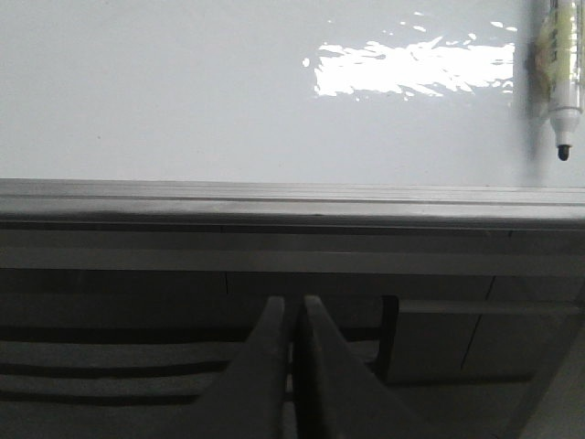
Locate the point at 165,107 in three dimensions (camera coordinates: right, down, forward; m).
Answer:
(-0.071, -0.053, 0.254)

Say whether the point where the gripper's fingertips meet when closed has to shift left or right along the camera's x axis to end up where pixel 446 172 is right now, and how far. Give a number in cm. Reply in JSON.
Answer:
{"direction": "right", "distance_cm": 8.4}

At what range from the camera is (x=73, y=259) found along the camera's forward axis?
0.880ft

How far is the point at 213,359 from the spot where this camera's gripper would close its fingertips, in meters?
0.289

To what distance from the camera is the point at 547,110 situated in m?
0.245

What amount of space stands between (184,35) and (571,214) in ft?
0.763

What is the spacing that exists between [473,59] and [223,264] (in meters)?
0.186

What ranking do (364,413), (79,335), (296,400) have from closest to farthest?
1. (364,413)
2. (296,400)
3. (79,335)

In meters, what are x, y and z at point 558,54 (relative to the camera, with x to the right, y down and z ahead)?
(0.139, -0.077, 0.238)

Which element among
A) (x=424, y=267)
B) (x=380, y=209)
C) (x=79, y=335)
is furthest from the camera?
(x=79, y=335)

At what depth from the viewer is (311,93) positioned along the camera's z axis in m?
0.254

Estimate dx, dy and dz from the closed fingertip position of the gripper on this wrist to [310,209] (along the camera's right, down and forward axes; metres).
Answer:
(0.010, -0.029, 0.122)

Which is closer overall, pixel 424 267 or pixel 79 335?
pixel 424 267

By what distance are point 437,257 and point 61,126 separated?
22.7 centimetres

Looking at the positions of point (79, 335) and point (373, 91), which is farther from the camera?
point (79, 335)

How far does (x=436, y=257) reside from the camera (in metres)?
0.268

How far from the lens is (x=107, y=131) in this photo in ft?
0.827

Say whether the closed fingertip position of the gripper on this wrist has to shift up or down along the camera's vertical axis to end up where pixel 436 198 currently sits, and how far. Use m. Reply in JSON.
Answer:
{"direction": "up", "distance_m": 0.035}

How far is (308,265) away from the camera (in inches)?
10.79

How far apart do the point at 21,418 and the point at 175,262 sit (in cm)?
30.3

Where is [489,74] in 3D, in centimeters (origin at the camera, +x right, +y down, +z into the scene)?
(11.0, -7.1, 25.4)

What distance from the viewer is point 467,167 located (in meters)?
0.246

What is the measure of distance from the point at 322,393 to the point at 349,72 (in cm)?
21.2

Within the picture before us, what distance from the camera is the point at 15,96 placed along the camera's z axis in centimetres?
25.6

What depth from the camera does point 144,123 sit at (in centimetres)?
25.3

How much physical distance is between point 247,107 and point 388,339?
0.740 ft

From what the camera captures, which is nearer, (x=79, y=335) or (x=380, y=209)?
(x=380, y=209)
